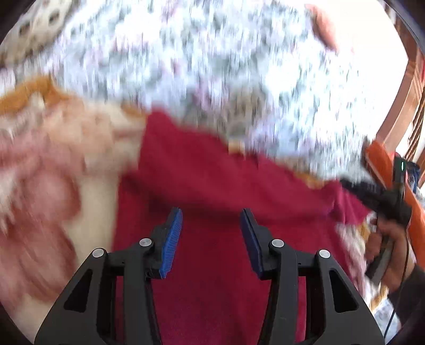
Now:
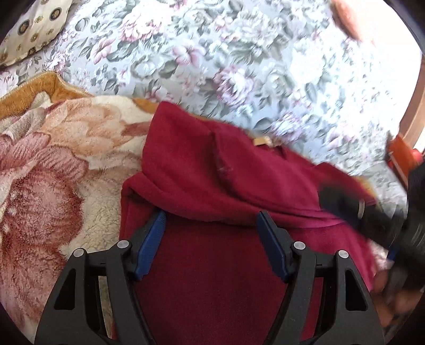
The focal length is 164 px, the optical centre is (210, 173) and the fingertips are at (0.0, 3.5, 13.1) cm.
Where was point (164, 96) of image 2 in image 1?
[149, 106]
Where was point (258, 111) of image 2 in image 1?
[233, 121]
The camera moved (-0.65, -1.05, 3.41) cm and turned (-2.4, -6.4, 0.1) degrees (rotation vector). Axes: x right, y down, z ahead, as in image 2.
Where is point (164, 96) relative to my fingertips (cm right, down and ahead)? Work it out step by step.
In image 1: (149, 106)
Lens distortion: too large to triangulate
Depth ≈ 28.3 cm
Right of the camera ≈ -9.0 cm
Down from the camera ≈ -14.9 cm
Offset = (right, down, depth) - fingertips = (-9.0, -14.9, 28.3) - (0.0, 3.5, 13.1) = (-9.0, -18.4, 15.2) cm
Between the fingers? no
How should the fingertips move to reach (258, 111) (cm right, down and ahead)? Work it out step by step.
In image 1: (233, 121)
Lens distortion: small
Corrected for the turn = (233, 121) rotated by (2.4, 6.4, -0.1) degrees = (252, 112)
Parallax in x = 252 - 258 = -6 px, too small to triangulate
Depth ≈ 30.7 cm
Right of the camera ≈ 9.7 cm
Down from the camera ≈ -12.6 cm
Offset = (right, down, depth) - fingertips = (9.7, -12.6, 30.7) - (0.0, 3.5, 13.1) = (9.7, -16.1, 17.6) cm
Between the fingers? no
